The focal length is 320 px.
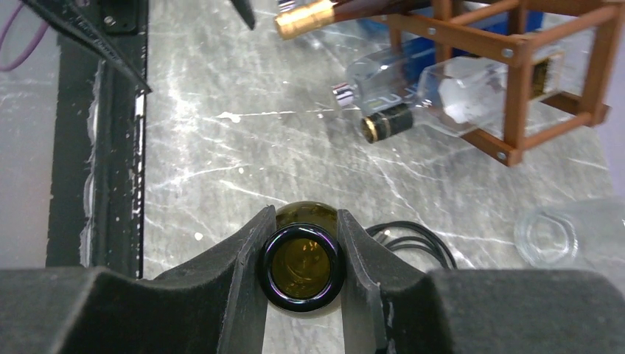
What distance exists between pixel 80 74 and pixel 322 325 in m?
0.50

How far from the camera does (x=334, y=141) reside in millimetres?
478

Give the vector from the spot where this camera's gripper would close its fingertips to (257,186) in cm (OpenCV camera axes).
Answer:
(-8.1, -0.4, 30.6)

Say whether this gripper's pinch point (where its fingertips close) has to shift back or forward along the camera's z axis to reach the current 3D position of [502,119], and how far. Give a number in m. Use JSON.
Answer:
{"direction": "forward", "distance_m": 0.195}

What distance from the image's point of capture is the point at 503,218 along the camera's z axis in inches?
18.62

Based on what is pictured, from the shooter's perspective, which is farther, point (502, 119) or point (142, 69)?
point (142, 69)

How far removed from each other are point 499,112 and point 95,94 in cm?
53.3

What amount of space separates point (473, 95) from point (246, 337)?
0.31m

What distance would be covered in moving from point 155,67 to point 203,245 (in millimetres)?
279

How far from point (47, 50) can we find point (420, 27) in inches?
20.88

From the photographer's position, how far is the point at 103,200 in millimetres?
433

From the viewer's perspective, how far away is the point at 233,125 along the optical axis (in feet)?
1.55

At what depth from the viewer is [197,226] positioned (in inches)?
17.20

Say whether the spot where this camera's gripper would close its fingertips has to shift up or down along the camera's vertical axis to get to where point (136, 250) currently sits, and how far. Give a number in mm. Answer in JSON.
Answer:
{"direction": "down", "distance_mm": 81}

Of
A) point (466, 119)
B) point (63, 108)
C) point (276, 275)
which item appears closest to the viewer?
point (276, 275)

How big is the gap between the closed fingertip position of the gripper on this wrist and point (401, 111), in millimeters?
213

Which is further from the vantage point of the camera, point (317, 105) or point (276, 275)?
point (317, 105)

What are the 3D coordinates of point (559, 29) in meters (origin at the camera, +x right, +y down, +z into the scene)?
(0.209, -0.126, 0.274)

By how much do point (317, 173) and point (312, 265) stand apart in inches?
14.13

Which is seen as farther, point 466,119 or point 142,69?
point 142,69

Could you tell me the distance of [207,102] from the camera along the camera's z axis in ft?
1.56

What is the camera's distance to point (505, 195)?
481 millimetres

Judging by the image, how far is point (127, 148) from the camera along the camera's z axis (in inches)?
17.76

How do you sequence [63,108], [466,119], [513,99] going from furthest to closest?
[63,108] → [466,119] → [513,99]

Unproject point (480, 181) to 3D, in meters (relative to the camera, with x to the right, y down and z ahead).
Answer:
(0.245, 0.009, 0.482)

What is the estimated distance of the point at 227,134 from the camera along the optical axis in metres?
0.47

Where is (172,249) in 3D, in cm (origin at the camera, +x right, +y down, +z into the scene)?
(-19.6, 10.0, 42.8)
